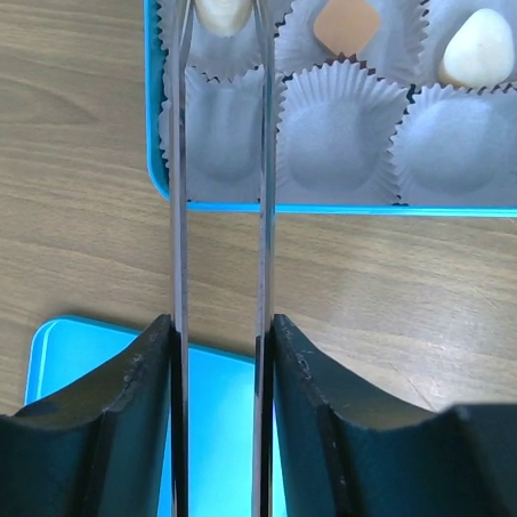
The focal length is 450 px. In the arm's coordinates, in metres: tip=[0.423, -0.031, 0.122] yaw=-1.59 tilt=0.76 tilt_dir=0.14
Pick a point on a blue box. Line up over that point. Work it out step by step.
Blue box: at (349, 207)
Going straight down, the gripper lands at: (254, 276)
Error right in the picture ≈ 0.045 m
Error up in the picture ≈ 0.039 m
Picture right, in the arm's axes = (cos(yaw), sin(yaw)) = (cos(-1.59), sin(-1.59)) = (-0.019, -1.000)
Picture up, in the arm's axes = (-sin(yaw), cos(yaw)) = (1.000, -0.019)
Move = error right * picture right + error up * picture up = 0.045 * (-0.019, -1.000) + 0.039 * (1.000, -0.019) = (0.038, -0.046) m
Target = tip + move = (0.423, -0.031) + (0.038, -0.046) = (0.461, -0.077) m
Length of the move = sqrt(0.038^2 + (-0.046)^2) = 0.060 m
Lined up before moving (within 0.02 m)? 0.060 >= 0.02, so no
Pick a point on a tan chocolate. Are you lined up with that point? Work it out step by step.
Tan chocolate: at (348, 22)
Going straight down, the gripper lands at: (254, 276)
Error right in the picture ≈ 0.047 m
Error up in the picture ≈ 0.125 m
Picture right, in the arm's axes = (cos(yaw), sin(yaw)) = (cos(-1.59), sin(-1.59)) = (-0.019, -1.000)
Picture up, in the arm's axes = (-sin(yaw), cos(yaw)) = (1.000, -0.019)
Move = error right * picture right + error up * picture up = 0.047 * (-0.019, -1.000) + 0.125 * (1.000, -0.019) = (0.124, -0.049) m
Target = tip + move = (0.423, -0.031) + (0.124, -0.049) = (0.547, -0.080) m
Length of the move = sqrt(0.124^2 + (-0.049)^2) = 0.133 m
Lined up (within 0.02 m)? 0.133 >= 0.02, so no
